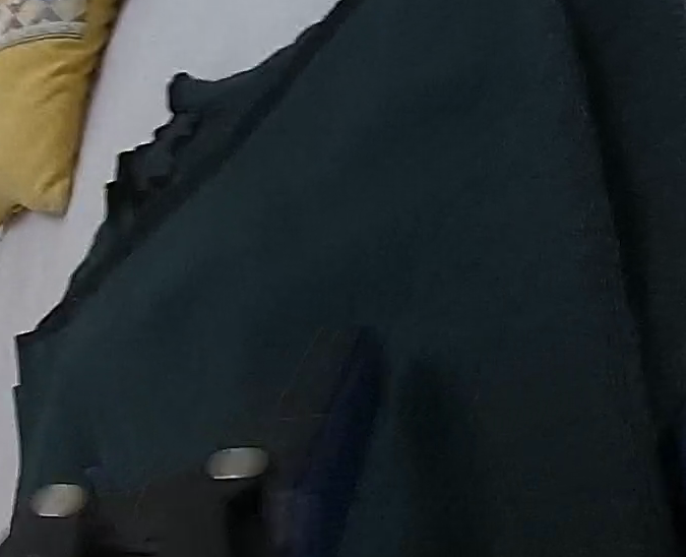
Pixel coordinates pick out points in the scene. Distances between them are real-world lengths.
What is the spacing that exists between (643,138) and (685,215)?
0.069 ft

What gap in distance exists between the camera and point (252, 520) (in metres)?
0.08

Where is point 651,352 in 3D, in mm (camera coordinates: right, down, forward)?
(56, 15, 105)

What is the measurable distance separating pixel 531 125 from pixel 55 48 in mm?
524

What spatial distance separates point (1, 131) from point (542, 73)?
1.710 ft

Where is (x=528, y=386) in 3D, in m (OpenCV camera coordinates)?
(0.035, 0.022, 0.116)

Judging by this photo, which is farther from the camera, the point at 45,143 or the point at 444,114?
the point at 45,143

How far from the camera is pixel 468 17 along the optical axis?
6.21 inches

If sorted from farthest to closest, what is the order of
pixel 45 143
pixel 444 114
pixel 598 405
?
pixel 45 143 > pixel 444 114 > pixel 598 405

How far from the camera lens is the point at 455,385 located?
129 mm

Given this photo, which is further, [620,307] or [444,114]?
[444,114]

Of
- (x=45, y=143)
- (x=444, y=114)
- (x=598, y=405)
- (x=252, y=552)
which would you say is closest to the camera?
(x=252, y=552)

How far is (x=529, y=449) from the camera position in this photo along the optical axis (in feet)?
0.37

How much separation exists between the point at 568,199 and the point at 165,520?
0.315 feet

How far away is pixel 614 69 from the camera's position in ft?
0.41

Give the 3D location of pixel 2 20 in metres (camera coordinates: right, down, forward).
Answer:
(-0.346, -0.223, 0.506)

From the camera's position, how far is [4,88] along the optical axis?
501 mm

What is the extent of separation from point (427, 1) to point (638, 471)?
0.463ft

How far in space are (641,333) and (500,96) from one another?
68 millimetres

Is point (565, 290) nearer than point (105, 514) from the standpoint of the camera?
No

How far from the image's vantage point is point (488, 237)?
134 millimetres

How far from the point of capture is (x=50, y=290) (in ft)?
1.42

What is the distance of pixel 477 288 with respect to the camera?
5.23 inches
